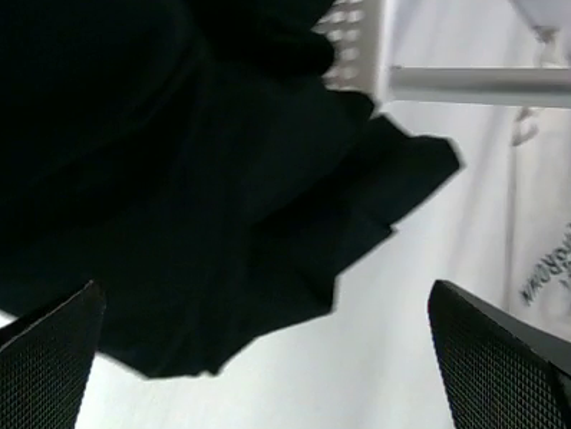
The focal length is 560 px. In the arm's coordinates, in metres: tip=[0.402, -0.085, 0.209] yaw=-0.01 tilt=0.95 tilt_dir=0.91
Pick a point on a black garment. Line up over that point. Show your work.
Black garment: pixel (65, 71)
Where the gripper would land: (147, 251)
Gap right in the picture ~ -0.028 m
Gap up in the picture ~ 0.060 m
Picture right, in the arm's axes = (cos(yaw), sin(yaw)) = (cos(-0.01), sin(-0.01)) = (1.000, -0.010)
Picture up, in the arm's axes = (-sin(yaw), cos(yaw)) = (0.010, 1.000)
Move = gap right * picture right + gap up * picture up = -0.028 * (1.000, -0.010) + 0.060 * (0.010, 1.000) = (-0.027, 0.060) m
Goal = tip + move = (0.402, -0.085) + (-0.027, 0.060) = (0.375, -0.025) m
Length of the move = sqrt((-0.027)**2 + 0.060**2) = 0.066 m
Lined up before the move (within 0.02 m)? 0.066 >= 0.02, so no
